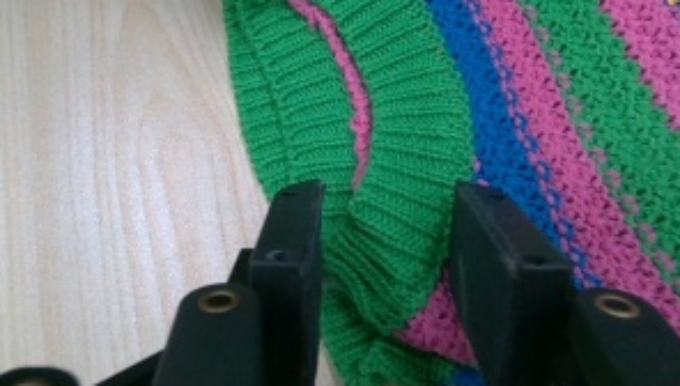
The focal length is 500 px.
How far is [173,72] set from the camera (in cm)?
14.7

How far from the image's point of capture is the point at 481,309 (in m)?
0.078

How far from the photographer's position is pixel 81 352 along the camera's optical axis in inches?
4.74

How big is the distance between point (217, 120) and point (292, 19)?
0.036 meters

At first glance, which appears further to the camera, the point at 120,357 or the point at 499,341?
the point at 120,357

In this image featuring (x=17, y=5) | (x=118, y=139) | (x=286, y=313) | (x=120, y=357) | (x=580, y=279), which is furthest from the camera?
(x=17, y=5)

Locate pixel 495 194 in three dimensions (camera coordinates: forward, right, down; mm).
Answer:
(87, 27, 0)

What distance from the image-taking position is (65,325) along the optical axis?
12.3 cm

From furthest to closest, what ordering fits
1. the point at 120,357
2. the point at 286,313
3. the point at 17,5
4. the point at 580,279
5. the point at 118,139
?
the point at 17,5 → the point at 118,139 → the point at 120,357 → the point at 580,279 → the point at 286,313

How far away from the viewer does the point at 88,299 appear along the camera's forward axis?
4.92 inches

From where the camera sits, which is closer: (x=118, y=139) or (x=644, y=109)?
(x=644, y=109)

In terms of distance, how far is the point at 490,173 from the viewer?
0.099 metres

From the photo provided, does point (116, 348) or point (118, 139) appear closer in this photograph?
point (116, 348)

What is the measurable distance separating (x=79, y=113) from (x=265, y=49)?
5.8 cm

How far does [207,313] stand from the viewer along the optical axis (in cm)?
6.3

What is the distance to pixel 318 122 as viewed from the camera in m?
0.128

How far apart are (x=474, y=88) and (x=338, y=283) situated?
0.059 meters

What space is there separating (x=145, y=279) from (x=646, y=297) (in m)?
0.111

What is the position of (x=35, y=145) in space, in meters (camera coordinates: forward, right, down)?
(0.142, -0.088, -0.014)

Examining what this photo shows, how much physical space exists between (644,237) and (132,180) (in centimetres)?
12.4

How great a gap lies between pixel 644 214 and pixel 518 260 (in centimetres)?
5.3

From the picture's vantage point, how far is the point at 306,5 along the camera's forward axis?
13.9 centimetres

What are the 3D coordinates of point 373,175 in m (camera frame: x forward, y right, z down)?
(0.098, 0.006, -0.003)
